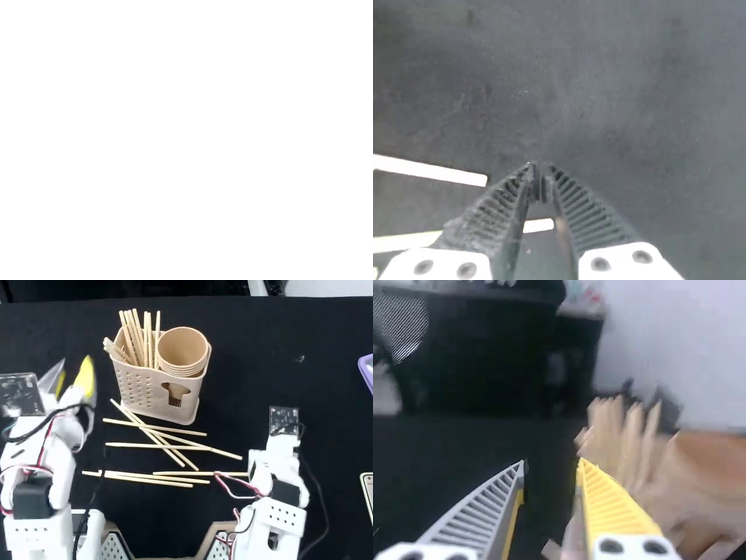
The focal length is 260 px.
Question: Camera distance of the spot at pixel (492, 420), in inches?
Answer: About 20.8 in

Question: Camera distance of the spot at pixel (616, 510), in inches?
Answer: About 3.5 in

Question: Camera distance of the spot at pixel (537, 425), in inches?
Answer: About 20.7 in

Question: Camera distance of the spot at pixel (671, 332), in inches?
Answer: About 35.4 in

Question: Camera distance of the spot at pixel (599, 477), in inches?
Answer: About 4.3 in

